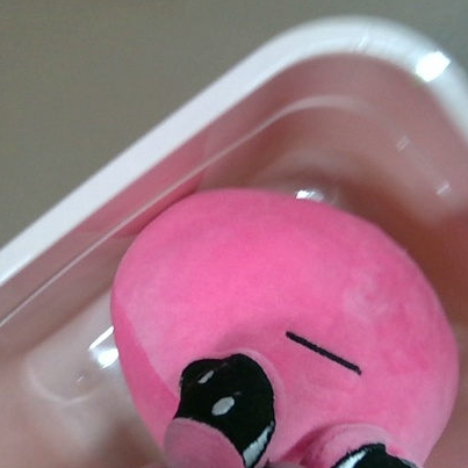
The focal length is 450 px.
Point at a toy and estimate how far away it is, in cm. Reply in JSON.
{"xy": [283, 336], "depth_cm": 15.2}
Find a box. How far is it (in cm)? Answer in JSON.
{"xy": [347, 114], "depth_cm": 22.3}
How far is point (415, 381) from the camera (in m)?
0.155
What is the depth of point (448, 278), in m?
0.267
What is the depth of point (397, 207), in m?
0.257
